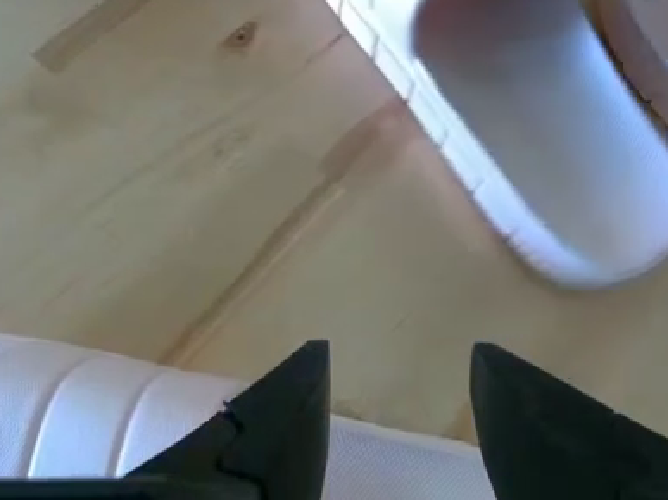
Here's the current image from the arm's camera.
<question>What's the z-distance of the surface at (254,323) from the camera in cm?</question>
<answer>21.5 cm</answer>
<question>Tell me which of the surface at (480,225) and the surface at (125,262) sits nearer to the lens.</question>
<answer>the surface at (125,262)</answer>
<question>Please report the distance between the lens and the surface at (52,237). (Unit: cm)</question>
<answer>20.9 cm</answer>
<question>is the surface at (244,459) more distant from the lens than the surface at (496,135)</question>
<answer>nope</answer>
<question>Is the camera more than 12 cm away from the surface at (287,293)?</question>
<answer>yep</answer>
